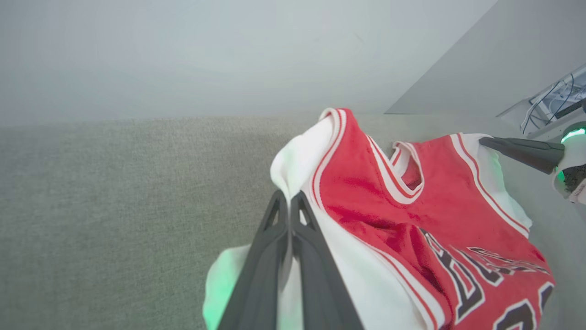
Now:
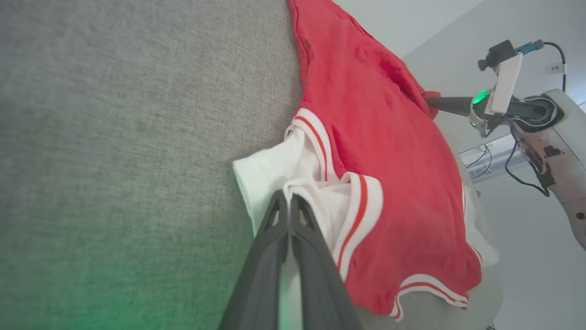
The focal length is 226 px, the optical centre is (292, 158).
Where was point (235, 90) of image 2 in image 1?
out of view
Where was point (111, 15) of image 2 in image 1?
out of view
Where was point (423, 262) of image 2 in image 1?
out of view
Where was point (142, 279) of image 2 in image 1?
out of view
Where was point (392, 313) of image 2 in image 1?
out of view
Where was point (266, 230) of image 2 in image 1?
on the gripper
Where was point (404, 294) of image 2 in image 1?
out of view
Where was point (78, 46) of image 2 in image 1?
out of view
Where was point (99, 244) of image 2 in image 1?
out of view
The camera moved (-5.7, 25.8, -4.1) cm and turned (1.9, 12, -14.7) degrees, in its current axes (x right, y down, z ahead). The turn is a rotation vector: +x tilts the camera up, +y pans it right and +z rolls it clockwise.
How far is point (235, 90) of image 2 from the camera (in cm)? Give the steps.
In image 1: out of view, so can't triangulate
Depth ~ 12.7 cm
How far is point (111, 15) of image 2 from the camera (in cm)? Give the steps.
In image 1: out of view, so can't triangulate
Depth ~ 9.8 cm
